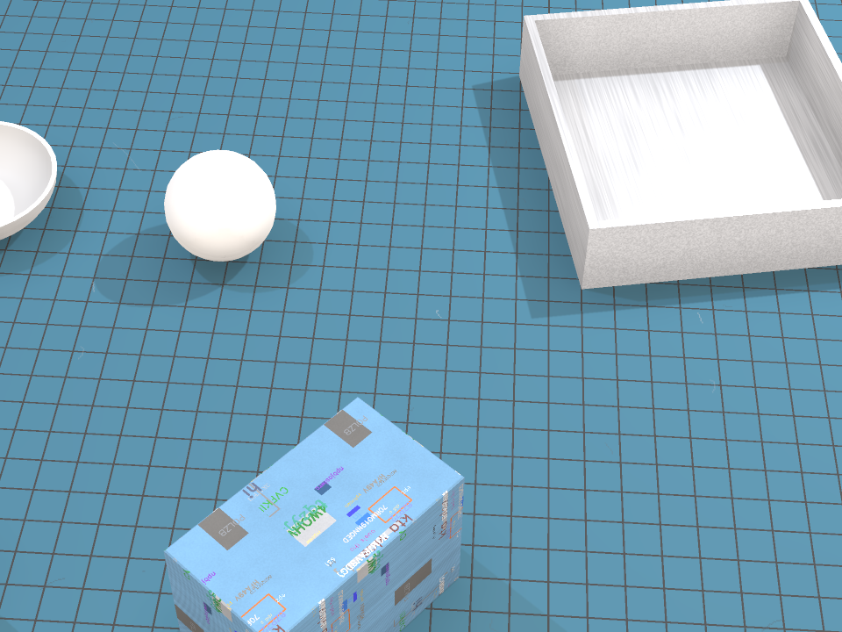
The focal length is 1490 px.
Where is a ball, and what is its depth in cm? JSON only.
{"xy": [220, 205], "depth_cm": 86.5}
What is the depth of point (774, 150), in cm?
98.4
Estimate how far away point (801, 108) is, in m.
1.01
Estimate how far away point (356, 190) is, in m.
0.96
